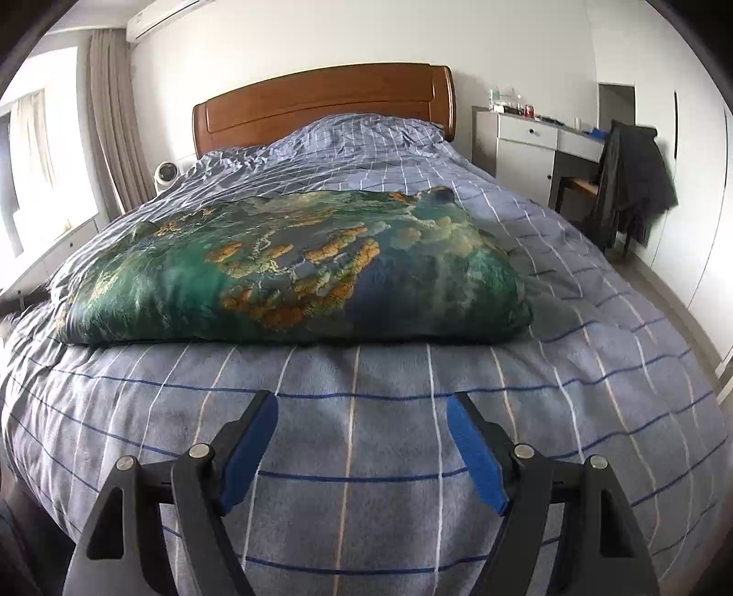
Which is nearer in depth, the spot at (478, 508) or the spot at (246, 94)? Use a full sentence.
Between the spot at (478, 508) and the spot at (246, 94), the lens is nearest to the spot at (478, 508).

The spot at (391, 84) further away than the spot at (385, 161)? (yes/no)
Yes.

distance the spot at (385, 161) and the spot at (391, 84)
Use millimetres. A rough figure will do. Use a full sentence.
The spot at (385, 161) and the spot at (391, 84) sit about 1115 millimeters from each other.

how far between the spot at (478, 508) and the spot at (234, 159)
Use millimetres. A rough figure will do. Use a full sentence.
As the crow flies, the spot at (478, 508) to the spot at (234, 159) is 1949 millimeters.

By how much does the camera's distance to the spot at (234, 159) exceed its distance to the spot at (411, 179)? Use millimetres. A rough figure will do. Use a full sentence.
With the spot at (411, 179) set to zero depth, the spot at (234, 159) sits at 809 millimeters.

Between the spot at (589, 328) and the spot at (246, 94), how far is it? Use millimetres. A rough figure will do. Use a full sentence.
Taking depth into account, the spot at (246, 94) and the spot at (589, 328) are 2388 millimeters apart.

Find out if the spot at (589, 328) is farther than 440 millimeters from the camera
(yes/no)
No.

